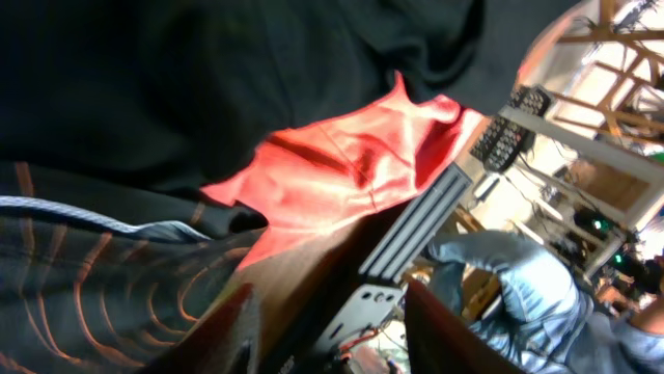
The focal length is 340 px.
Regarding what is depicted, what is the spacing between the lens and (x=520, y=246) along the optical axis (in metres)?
1.014

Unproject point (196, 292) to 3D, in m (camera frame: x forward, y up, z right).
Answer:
(0.152, -0.048, -0.060)

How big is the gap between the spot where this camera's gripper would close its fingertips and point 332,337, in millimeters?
165

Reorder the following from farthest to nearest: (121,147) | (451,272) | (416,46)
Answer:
(451,272), (416,46), (121,147)

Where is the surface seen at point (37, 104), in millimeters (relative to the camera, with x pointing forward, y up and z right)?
(87, 21, -76)

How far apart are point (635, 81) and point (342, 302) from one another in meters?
2.285

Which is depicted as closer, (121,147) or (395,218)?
(121,147)

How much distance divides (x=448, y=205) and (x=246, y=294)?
21.0 centimetres

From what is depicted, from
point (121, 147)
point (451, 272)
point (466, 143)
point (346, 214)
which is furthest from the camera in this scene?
point (451, 272)

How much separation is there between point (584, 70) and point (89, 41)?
7.726 feet

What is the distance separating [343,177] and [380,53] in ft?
0.210

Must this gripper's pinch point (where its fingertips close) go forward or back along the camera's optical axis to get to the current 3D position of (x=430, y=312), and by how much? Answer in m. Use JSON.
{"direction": "back", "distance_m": 0.021}

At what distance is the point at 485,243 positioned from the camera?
3.510 ft

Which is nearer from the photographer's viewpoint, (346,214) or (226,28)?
(226,28)

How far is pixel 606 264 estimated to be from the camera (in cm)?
102.2

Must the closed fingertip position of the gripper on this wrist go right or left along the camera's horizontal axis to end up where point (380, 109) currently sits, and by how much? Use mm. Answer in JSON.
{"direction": "right", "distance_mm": 28}

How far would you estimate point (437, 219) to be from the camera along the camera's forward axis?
0.262 m

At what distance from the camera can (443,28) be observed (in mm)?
142

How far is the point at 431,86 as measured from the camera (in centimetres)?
15.3

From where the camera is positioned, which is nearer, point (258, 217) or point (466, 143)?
point (258, 217)

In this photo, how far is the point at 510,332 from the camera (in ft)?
3.532

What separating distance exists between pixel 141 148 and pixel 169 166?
0.034 ft

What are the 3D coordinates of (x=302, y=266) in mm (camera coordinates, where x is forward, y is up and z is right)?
(228, -55, -18)

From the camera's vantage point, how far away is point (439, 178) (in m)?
0.232

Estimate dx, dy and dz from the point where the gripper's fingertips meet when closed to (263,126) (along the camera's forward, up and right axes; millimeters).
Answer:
(23, 55, -23)

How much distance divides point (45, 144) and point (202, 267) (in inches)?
3.00

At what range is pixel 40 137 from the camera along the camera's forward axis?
3.58 inches
